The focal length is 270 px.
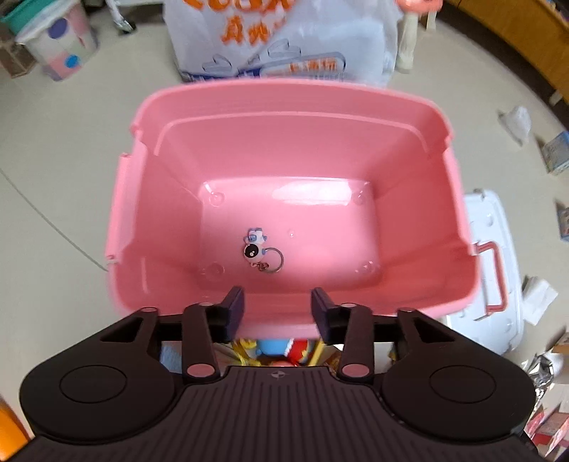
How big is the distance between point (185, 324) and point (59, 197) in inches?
16.33

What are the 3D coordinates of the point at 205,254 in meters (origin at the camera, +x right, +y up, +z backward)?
(-0.086, -0.028, -0.305)

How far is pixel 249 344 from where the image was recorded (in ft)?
0.862

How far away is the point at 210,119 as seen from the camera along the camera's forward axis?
22.4cm

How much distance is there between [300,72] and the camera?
33.7 centimetres

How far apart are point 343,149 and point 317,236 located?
0.107 m

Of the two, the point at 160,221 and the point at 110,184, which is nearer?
the point at 160,221

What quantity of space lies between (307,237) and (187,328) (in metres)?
0.243

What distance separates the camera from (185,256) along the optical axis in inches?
10.49

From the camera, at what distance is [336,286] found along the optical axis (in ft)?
0.982

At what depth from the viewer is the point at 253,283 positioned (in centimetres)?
29.9

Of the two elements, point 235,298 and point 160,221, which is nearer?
point 235,298

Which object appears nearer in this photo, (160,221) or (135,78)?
(160,221)

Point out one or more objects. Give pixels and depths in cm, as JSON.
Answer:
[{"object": "pink bin", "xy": [171, 171], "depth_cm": 23.2}, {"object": "single keychain", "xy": [258, 249], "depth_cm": 30.6}]

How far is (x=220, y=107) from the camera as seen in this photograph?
0.214 meters

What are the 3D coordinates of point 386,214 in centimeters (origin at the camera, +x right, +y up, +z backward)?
(12.9, 2.0, -29.5)

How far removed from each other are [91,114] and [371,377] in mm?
543

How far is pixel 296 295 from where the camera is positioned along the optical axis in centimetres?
29.5
